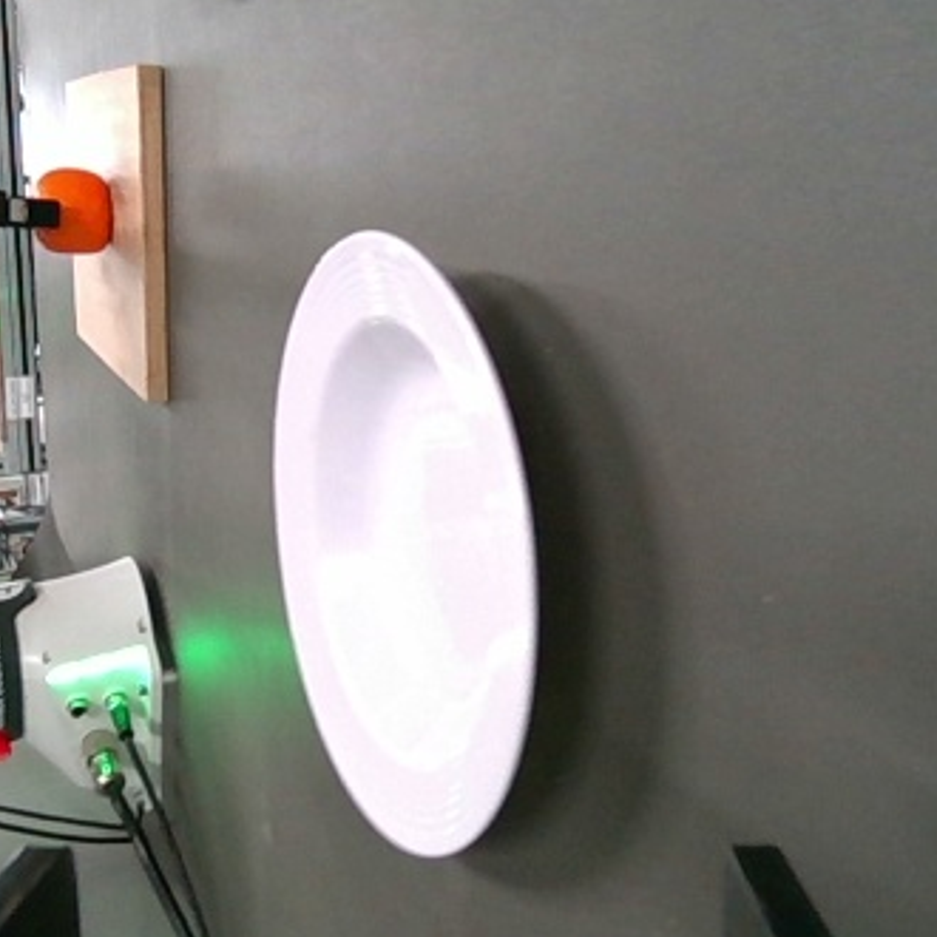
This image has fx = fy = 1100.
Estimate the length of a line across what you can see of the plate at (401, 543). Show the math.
Real size ~ 21.0 cm
Edges: (362, 234), (451, 855)
Size in the image = sqrt((451 - 362)**2 + (855 - 234)**2) = 627 px
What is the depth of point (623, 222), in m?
0.304
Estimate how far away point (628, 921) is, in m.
0.331
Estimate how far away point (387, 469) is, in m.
0.436
